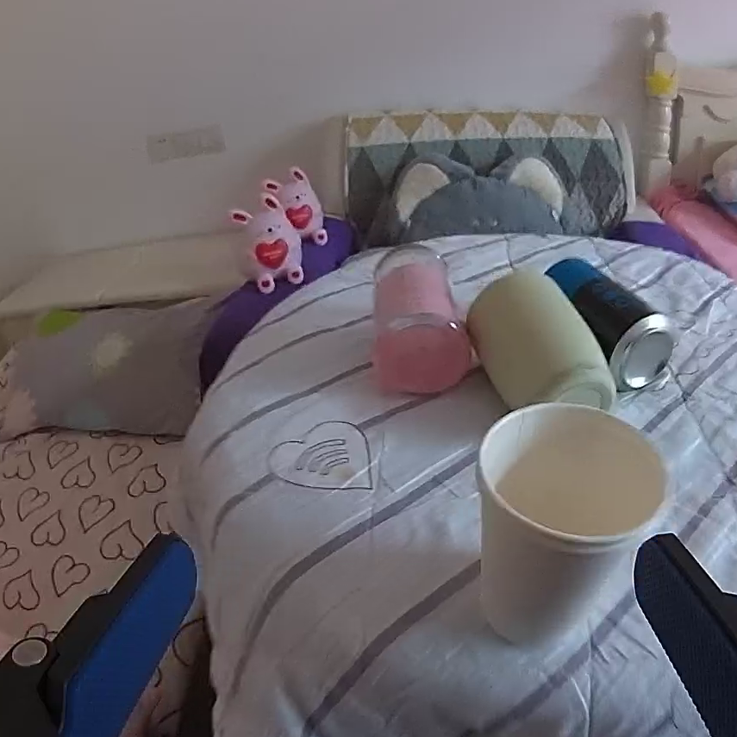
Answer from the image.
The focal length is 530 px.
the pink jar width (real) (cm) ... 5.7
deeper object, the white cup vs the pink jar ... pink jar
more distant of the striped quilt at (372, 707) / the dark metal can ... dark metal can
